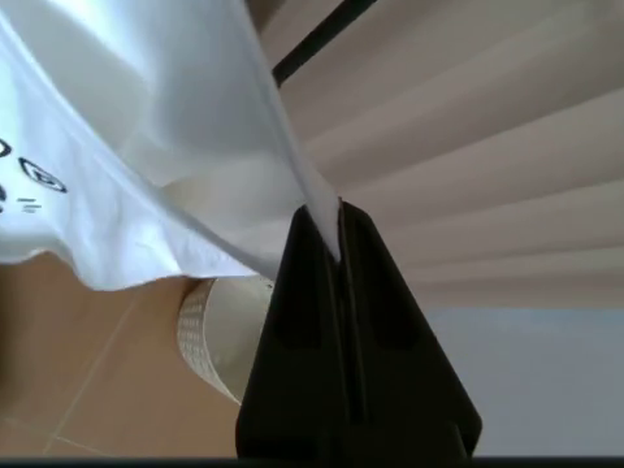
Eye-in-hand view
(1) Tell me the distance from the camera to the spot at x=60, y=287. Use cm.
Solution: 109.7
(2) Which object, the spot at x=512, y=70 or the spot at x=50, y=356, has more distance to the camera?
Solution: spot at x=50, y=356
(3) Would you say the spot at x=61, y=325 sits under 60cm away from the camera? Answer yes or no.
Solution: No
